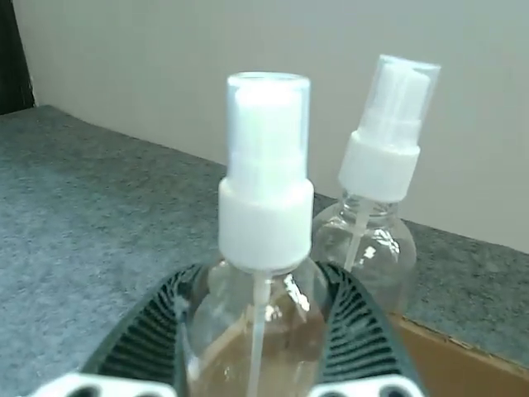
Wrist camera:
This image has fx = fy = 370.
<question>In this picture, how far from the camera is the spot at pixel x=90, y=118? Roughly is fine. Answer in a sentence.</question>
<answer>It's roughly 50 cm from the lens.</answer>
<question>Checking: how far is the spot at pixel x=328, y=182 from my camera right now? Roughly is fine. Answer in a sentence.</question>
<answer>I'd say 34 cm.</answer>
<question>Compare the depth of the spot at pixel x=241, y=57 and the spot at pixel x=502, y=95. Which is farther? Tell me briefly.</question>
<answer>The spot at pixel x=241, y=57, by depth.</answer>
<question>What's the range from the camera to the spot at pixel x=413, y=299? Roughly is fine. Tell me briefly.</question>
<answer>About 23 cm.</answer>
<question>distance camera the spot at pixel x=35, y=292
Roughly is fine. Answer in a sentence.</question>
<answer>I'd estimate 22 cm.</answer>
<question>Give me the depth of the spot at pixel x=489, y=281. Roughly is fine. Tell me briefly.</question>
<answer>Close to 25 cm.</answer>
